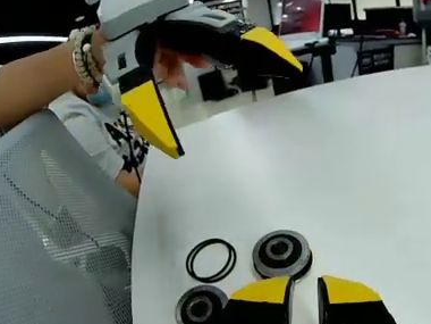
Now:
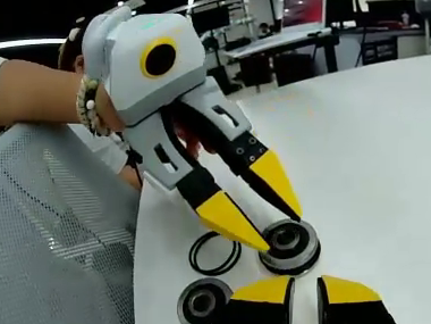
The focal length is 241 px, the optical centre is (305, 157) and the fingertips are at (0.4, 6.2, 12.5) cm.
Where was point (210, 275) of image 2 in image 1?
[206, 282]
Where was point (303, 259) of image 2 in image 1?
[296, 269]
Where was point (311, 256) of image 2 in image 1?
[303, 266]
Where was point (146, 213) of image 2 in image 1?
[144, 219]
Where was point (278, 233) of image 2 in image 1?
[272, 244]
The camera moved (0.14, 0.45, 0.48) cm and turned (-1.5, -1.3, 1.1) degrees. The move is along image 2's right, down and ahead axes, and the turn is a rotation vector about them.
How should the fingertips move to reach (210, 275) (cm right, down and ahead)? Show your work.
In image 1: (206, 282)
Lens distortion: too large to triangulate
Depth ≈ 15.6 cm
Right of the camera ≈ -7.2 cm
Down from the camera ≈ 8.9 cm
Offset = (right, down, depth) - fingertips = (-7.2, 8.9, 15.6) - (0.4, 6.2, 12.5) = (-7.6, 2.7, 3.1) cm
Would closing now pinch that exact spot? no
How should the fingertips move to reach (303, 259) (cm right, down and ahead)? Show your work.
In image 1: (296, 269)
Lens distortion: too large to triangulate
Depth ≈ 14.4 cm
Right of the camera ≈ -0.1 cm
Down from the camera ≈ 6.5 cm
Offset = (right, down, depth) - fingertips = (-0.1, 6.5, 14.4) - (0.4, 6.2, 12.5) = (-0.5, 0.3, 1.9) cm
Would closing now pinch that exact spot? no
